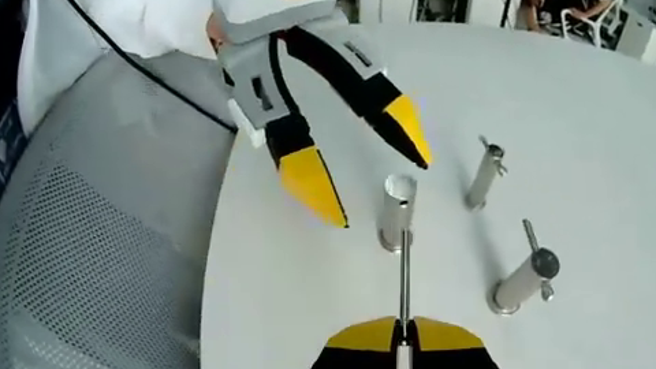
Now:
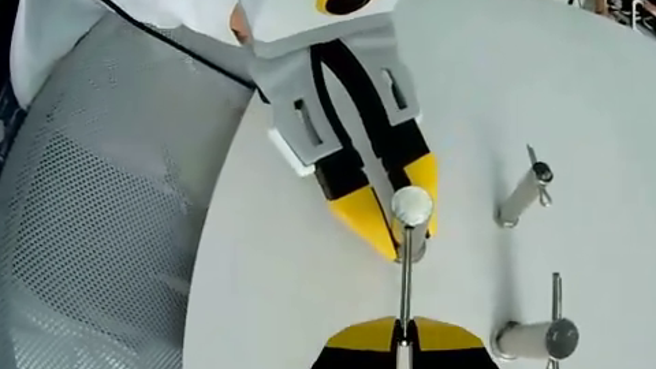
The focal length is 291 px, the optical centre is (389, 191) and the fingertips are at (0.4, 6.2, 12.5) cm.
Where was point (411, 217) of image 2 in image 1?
[403, 197]
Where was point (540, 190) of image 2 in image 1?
[497, 166]
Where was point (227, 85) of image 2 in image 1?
[214, 129]
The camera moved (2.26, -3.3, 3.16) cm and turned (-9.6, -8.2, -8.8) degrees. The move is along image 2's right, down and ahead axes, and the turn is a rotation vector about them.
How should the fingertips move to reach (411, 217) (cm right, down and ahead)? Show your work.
Match in image 1: (403, 197)
Lens distortion: small
Without the rotation = (403, 197) rotated by (9.6, 8.2, 8.8) degrees = (448, 153)
Disparity in y = 153 - 217 = -64 px
Pixels from centre = 153 - 191 = -38 px
Depth = (focal length * move down - pixels from centre * move ahead) / disparity = (291 * (-3.3) - (-38) * 3.16) / (-64) = (-960.3 - (-120.08)) / (-64) = -840.22 / (-64) = 13.1 cm
Right of the camera = (x - centre x) * depth / focal length = (411 - 389) * 13.1 / 291 = 1.0 cm
Down from the camera = (y - centre y) * depth / focal length = (217 - 191) * 13.1 / 291 = 1.2 cm
From the fingertips = (right, down, depth) - fingertips = (1.0, 1.2, 13.1) - (0.4, 6.2, 12.5) = (0.6, -5.0, 0.6) cm
Is that point where the fingertips would close? no
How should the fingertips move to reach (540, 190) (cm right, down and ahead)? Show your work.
Match in image 1: (497, 166)
Lens distortion: large, but it mostly cancels out here
Without the rotation = (497, 166) rotated by (9.6, 8.2, 8.8) degrees = (558, 134)
Disparity in y = 134 - 190 = -56 px
Pixels from centre = 134 - 191 = -57 px
Depth = (focal length * move down - pixels from centre * move ahead) / disparity = (291 * (-3.3) - (-57) * 3.16) / (-56) = (-960.3 - (-180.12)) / (-56) = -780.18 / (-56) = 13.9 cm
Right of the camera ≈ 8.0 cm
Down from the camera ≈ 0.0 cm
From the fingertips = (right, down, depth) - fingertips = (8.0, 0.0, 13.9) - (0.4, 6.2, 12.5) = (7.6, -6.2, 1.4) cm
Is that point where the fingertips would close? no
